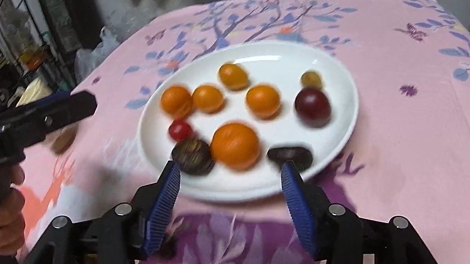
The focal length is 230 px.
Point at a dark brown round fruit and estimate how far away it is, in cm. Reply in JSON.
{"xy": [311, 104], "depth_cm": 20.6}
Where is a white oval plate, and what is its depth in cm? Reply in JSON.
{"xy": [278, 63], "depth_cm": 31.9}
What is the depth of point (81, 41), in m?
1.337
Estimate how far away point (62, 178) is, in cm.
26.6
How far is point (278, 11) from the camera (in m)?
0.488
